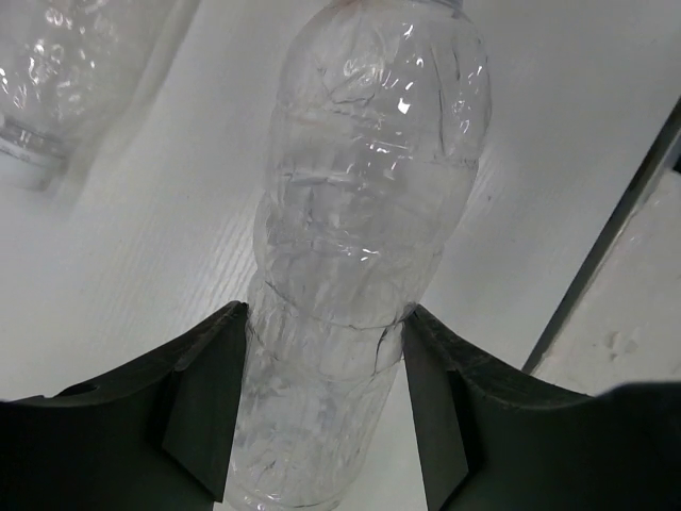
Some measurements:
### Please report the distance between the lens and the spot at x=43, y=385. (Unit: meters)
0.265 meters

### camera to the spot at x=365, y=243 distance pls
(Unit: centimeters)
14.6 centimeters

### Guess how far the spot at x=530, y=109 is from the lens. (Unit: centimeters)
25.9 centimeters

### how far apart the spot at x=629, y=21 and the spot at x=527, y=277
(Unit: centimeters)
16.9 centimeters

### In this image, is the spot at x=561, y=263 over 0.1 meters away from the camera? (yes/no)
Yes

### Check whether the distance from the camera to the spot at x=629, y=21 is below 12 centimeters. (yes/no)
No

